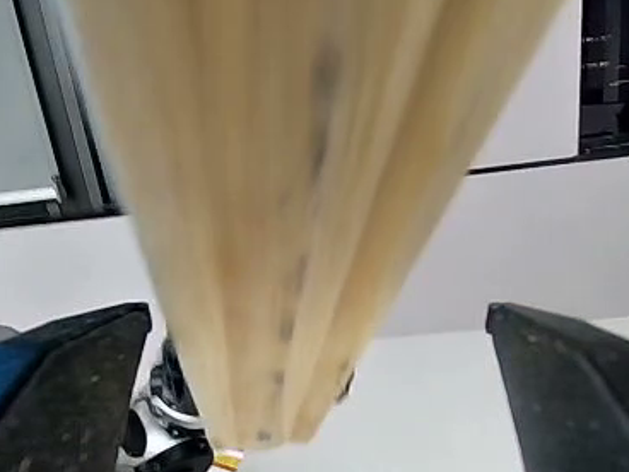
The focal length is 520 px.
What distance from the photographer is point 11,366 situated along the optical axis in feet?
0.225

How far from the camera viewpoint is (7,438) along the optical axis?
6.1cm

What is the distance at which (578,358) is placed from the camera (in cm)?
7.0

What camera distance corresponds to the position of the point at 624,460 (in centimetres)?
5.8

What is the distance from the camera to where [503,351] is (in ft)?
0.303

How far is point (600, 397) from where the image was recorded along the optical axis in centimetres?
6.3

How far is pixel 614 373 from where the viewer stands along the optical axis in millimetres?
65

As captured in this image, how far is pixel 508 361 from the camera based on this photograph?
0.295 feet

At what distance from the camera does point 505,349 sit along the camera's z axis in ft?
0.300
